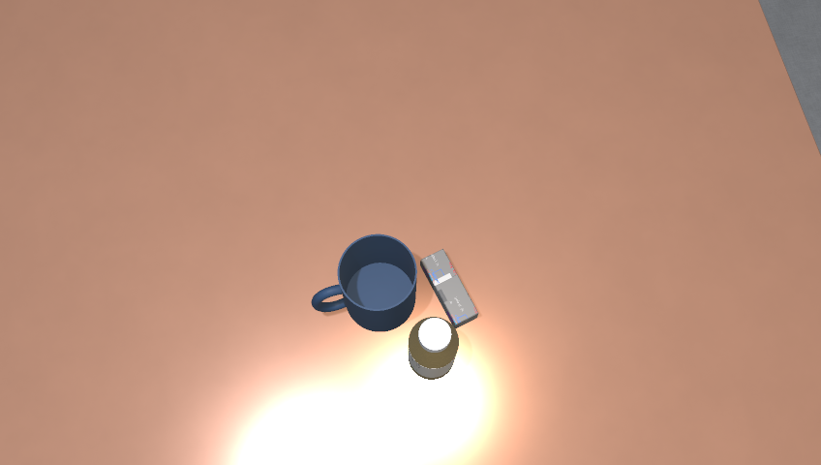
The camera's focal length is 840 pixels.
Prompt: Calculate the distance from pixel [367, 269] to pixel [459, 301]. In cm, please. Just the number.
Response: 10.5

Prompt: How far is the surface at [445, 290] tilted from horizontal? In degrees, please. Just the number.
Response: 0

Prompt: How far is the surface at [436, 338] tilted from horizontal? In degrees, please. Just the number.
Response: 0

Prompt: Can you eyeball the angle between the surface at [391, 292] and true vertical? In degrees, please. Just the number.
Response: 90

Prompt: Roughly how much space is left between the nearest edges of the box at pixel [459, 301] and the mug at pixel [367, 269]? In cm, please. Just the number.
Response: 1.6

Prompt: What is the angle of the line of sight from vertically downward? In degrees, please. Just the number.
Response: 18

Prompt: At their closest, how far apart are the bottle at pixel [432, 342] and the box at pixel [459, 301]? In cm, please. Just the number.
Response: 1.4

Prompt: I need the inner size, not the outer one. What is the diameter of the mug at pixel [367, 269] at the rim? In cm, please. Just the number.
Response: 7.3

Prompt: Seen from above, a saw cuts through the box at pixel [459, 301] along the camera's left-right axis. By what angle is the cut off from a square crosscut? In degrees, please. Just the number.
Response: 28

